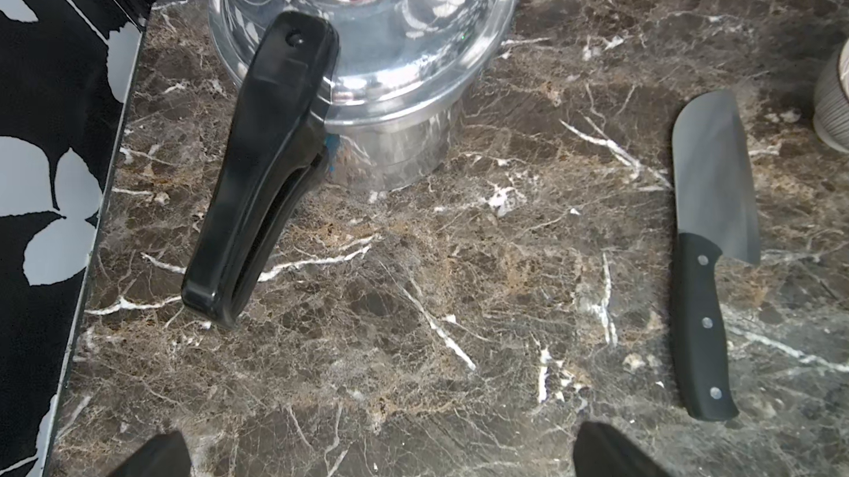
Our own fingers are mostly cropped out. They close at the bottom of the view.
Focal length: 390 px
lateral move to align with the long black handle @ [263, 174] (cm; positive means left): 5.8
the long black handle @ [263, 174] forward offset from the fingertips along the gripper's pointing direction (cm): 13.3
